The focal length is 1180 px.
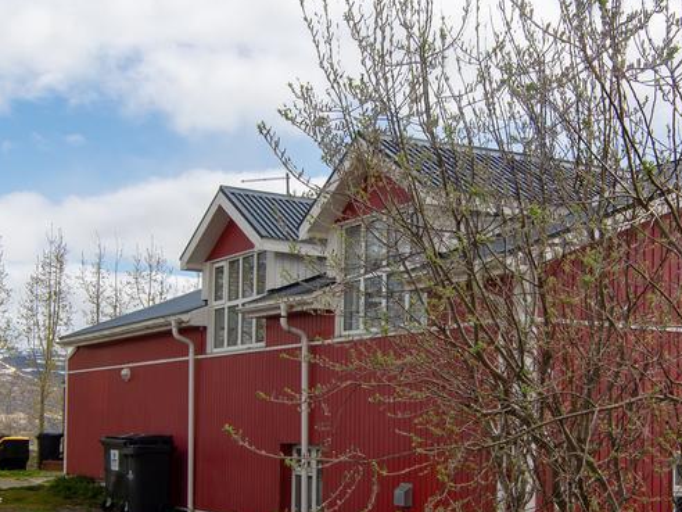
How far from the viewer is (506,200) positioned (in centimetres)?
719

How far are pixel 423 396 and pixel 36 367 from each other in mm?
31607

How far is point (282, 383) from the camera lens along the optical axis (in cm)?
1531

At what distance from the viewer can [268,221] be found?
16.9 meters

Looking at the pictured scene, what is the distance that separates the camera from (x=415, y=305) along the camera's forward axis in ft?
26.8

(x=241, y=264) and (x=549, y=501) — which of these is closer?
(x=549, y=501)

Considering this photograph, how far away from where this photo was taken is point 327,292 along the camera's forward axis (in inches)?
399

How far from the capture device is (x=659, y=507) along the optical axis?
34.4ft

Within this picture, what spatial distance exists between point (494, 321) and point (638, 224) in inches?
40.7

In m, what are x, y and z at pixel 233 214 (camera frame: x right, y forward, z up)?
(-1.52, 17.26, 0.58)

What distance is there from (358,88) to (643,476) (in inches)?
171

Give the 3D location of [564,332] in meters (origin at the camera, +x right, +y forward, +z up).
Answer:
(1.32, 6.85, -0.45)

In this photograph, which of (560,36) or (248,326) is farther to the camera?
(248,326)

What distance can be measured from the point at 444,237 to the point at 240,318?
32.0ft

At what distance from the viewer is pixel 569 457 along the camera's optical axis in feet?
21.3

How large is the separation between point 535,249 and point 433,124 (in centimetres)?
102

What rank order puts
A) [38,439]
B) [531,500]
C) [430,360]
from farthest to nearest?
[38,439], [531,500], [430,360]

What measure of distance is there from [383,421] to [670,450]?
6954 mm

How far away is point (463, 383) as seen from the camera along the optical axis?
296 inches

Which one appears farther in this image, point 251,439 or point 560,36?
point 251,439

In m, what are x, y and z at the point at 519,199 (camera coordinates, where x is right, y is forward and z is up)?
(1.02, 6.71, 0.32)

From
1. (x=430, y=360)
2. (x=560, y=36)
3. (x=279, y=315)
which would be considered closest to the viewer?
(x=560, y=36)

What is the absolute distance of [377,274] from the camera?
9.01 m
